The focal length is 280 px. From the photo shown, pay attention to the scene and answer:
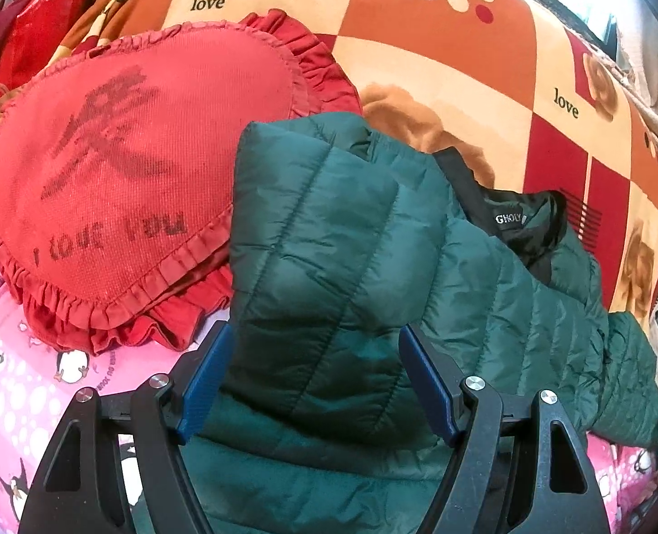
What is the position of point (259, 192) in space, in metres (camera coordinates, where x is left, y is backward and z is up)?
(0.039, -0.151, 0.042)

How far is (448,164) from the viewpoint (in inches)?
9.31

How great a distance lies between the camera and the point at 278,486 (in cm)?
11.5

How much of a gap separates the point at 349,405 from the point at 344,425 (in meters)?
0.013

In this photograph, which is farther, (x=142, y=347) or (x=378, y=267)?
(x=142, y=347)

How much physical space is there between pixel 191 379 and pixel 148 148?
17.2 centimetres

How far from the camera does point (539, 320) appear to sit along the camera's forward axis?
0.161 metres

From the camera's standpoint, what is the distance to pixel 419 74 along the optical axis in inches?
9.72

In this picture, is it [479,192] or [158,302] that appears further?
[479,192]

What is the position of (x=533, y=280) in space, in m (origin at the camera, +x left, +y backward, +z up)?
(-0.164, -0.179, -0.012)

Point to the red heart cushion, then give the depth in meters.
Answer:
(129, 167), 0.152 meters

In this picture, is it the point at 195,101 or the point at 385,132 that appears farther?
the point at 385,132

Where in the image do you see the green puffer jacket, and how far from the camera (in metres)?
(342, 253), 0.147 metres

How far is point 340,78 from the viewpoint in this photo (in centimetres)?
25.6

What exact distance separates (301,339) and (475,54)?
0.363m

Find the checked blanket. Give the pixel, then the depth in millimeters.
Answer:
(410, 40), 234 millimeters

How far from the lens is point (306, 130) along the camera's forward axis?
0.180 m

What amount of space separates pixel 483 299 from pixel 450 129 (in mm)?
203

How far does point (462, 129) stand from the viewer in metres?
0.259

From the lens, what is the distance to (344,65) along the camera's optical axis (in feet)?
0.833
